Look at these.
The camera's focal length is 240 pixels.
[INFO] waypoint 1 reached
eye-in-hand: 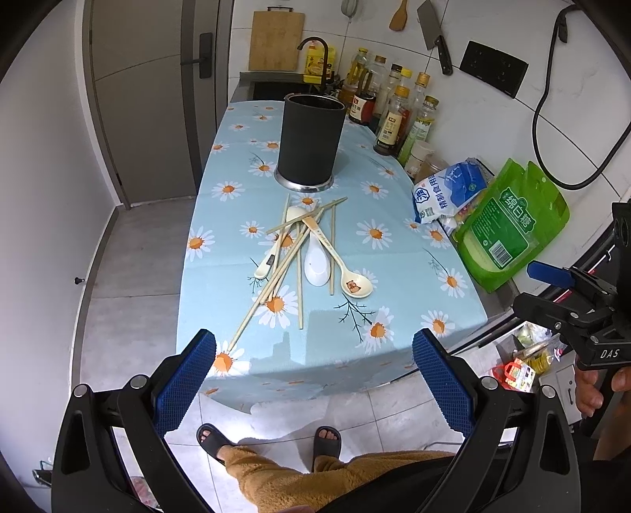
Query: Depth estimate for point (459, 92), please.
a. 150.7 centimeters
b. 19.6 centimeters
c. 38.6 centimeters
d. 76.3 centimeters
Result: c. 38.6 centimeters
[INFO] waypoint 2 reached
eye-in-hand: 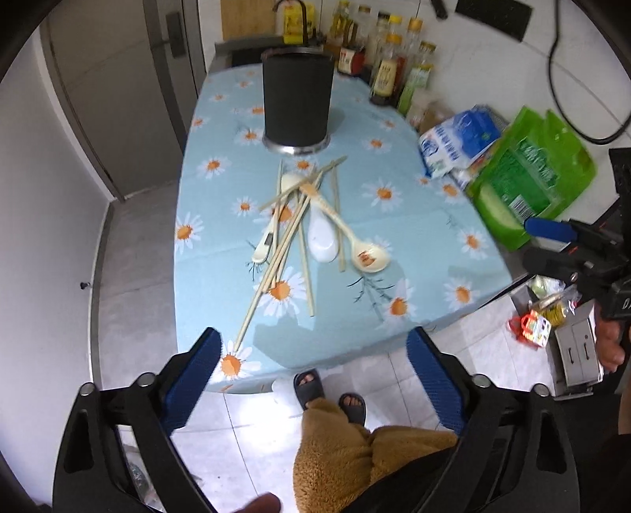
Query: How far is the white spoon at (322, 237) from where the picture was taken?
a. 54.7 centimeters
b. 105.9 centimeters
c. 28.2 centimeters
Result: c. 28.2 centimeters
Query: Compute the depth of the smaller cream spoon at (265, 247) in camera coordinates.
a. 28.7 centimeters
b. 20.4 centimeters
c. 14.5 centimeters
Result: a. 28.7 centimeters
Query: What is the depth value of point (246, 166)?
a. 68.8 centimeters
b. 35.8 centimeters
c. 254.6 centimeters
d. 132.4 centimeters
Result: b. 35.8 centimeters
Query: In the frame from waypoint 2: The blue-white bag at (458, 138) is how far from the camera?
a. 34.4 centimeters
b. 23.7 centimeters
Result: a. 34.4 centimeters
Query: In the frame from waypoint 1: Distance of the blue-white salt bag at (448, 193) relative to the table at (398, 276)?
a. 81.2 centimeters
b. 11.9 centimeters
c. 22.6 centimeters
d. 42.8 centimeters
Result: c. 22.6 centimeters
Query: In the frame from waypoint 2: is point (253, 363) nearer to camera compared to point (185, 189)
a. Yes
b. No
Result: a. Yes
